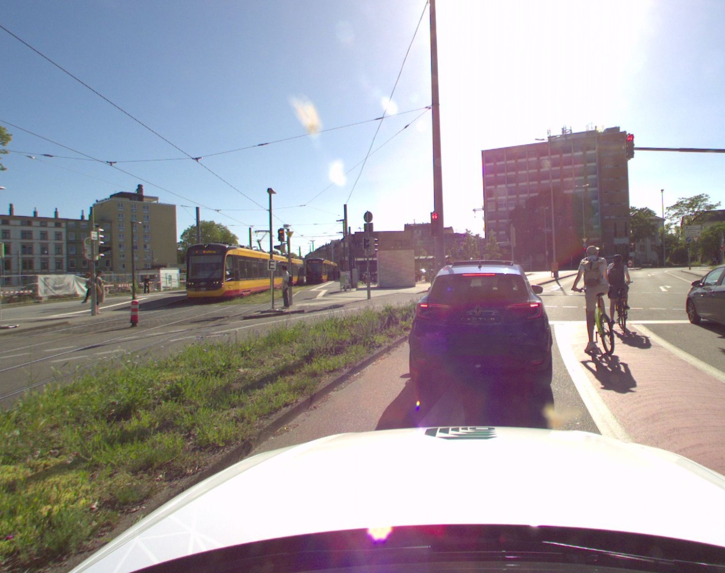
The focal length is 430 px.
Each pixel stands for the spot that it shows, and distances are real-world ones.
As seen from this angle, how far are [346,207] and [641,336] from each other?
32.1 metres

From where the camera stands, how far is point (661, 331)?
27.3ft

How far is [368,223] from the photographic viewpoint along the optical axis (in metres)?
23.0

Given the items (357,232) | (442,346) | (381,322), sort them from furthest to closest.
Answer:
1. (357,232)
2. (381,322)
3. (442,346)

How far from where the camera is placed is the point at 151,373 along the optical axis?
637 cm

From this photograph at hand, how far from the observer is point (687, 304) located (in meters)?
9.51

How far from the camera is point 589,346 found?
679cm

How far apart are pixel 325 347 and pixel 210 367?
1839 millimetres

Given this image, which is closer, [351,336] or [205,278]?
[351,336]

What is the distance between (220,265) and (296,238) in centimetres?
986

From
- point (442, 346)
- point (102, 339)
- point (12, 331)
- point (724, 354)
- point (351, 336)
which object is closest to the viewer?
point (442, 346)

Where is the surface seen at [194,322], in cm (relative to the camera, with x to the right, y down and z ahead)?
(-534, 114, 1596)

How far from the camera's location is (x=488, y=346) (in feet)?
15.9

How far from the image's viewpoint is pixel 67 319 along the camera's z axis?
65.6 feet

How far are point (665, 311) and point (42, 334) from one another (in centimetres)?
1862

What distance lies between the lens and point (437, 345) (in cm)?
504

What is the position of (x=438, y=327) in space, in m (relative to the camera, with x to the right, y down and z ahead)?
(0.93, 0.48, 5.02)

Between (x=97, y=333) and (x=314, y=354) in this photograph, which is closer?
(x=314, y=354)

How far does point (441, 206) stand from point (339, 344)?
8213 mm

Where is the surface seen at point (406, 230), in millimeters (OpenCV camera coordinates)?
(7773, -9062, 70333)

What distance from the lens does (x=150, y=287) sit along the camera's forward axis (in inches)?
2196

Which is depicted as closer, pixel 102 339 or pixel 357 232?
pixel 102 339

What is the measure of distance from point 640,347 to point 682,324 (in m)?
3.60
